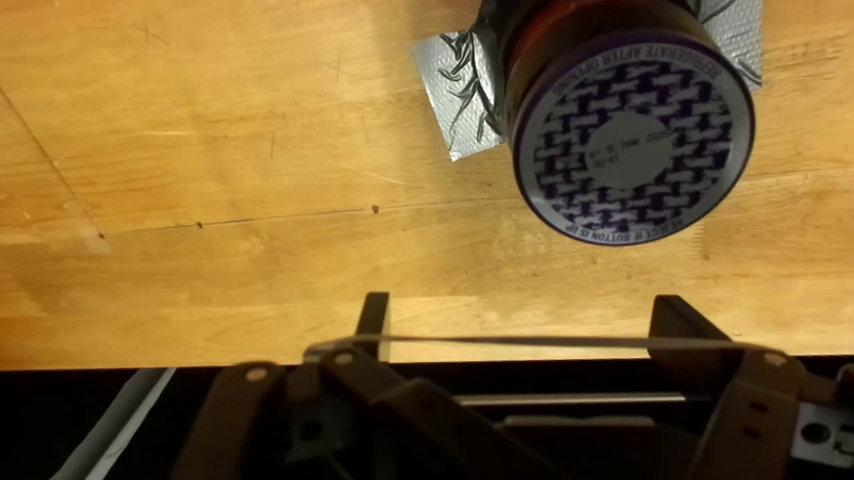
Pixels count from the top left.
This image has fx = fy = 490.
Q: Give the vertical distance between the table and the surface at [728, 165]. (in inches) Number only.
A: 5.5
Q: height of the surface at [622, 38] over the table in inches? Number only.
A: 5.3
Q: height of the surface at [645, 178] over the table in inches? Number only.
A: 5.4
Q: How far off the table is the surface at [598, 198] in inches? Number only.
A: 5.4
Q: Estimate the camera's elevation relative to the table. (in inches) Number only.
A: 10.9
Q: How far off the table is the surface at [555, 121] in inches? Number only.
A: 5.4
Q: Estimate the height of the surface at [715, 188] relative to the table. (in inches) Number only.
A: 5.5
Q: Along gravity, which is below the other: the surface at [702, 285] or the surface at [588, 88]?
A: surface at [702, 285]
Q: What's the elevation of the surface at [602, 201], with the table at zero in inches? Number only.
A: 5.4
